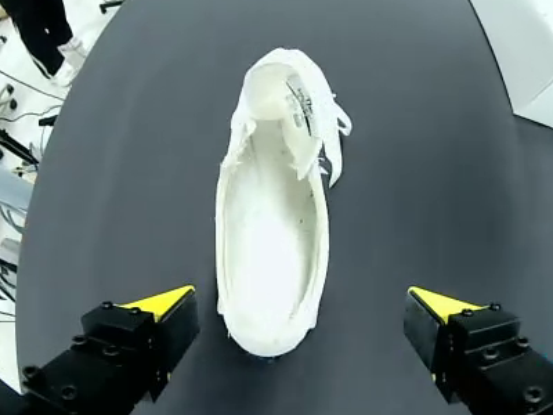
Input: From the camera's point of view, which is nearer: the point at (436, 363) or the point at (369, 65)?
Output: the point at (436, 363)
Input: distance from camera to the point at (389, 36)?
Output: roughly 0.348 meters
Input: camera distance: the point at (234, 213) less than the point at (426, 6)? True or false?
Output: true
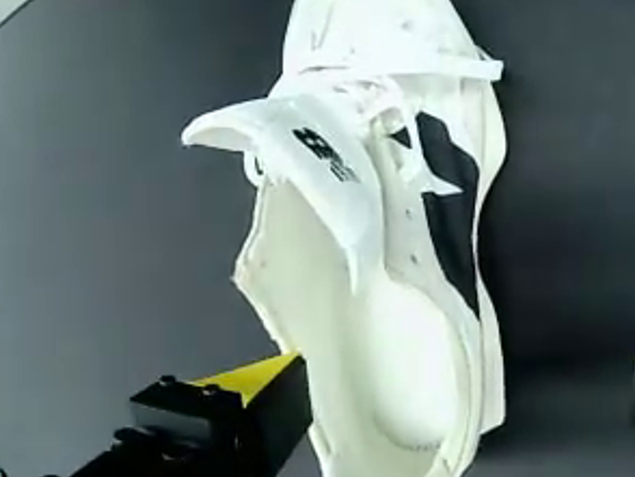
Input: From the camera's point of view, which is nearer: the point at (212, 253) or the point at (111, 78)?
Output: the point at (212, 253)
Input: distance from camera to the point at (253, 67)?
Output: roughly 0.293 meters
Input: camera distance: the point at (603, 139) less than the point at (188, 232)? True or false?
Output: true
